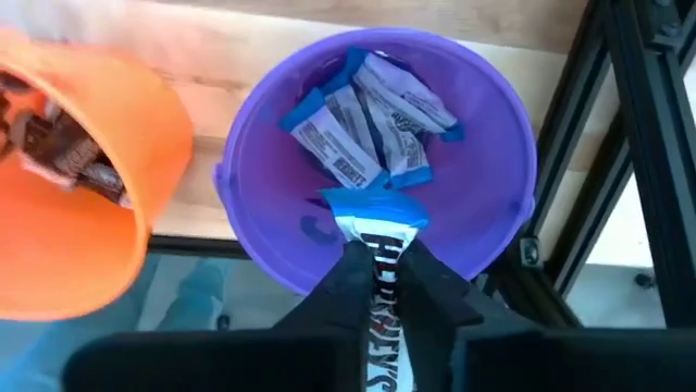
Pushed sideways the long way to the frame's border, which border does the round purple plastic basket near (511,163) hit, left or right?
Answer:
left
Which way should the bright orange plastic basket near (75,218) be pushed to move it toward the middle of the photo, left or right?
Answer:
right
